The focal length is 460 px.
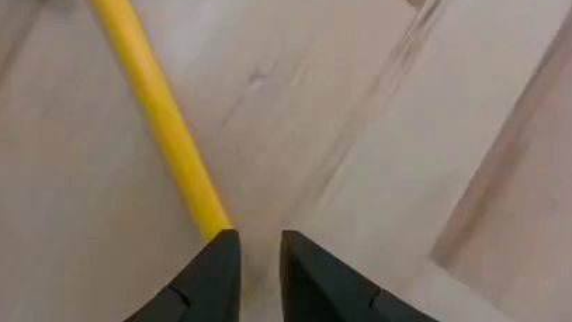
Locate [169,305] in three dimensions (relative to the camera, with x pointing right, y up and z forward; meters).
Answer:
(-0.017, -0.022, 0.066)

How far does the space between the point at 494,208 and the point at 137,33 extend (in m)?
0.117

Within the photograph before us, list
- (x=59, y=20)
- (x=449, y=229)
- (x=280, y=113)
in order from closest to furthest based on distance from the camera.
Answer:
(x=59, y=20)
(x=280, y=113)
(x=449, y=229)

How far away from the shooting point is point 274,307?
0.400 ft

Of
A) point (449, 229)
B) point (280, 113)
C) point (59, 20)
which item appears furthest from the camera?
point (449, 229)

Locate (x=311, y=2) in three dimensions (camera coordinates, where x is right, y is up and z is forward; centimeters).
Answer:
(0.6, 4.2, 12.5)

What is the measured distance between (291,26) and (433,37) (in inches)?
1.76

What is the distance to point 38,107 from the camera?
3.88 inches

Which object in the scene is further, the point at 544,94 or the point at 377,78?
the point at 544,94

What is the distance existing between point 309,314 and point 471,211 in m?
0.082

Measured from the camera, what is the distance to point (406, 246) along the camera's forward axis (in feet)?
0.451

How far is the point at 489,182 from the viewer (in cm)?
14.9

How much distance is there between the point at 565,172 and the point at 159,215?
5.20 inches

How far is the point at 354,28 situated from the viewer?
0.130m

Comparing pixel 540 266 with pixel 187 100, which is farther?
pixel 540 266

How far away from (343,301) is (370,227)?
0.203 feet

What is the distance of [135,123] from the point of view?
0.107m

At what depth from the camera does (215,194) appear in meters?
0.115

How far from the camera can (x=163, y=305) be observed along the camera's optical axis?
0.065 metres

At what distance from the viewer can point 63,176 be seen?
0.331 ft

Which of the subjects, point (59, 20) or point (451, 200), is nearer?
point (59, 20)

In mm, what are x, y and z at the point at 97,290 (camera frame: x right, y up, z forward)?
(-45, -31, 104)

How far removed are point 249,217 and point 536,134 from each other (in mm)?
98
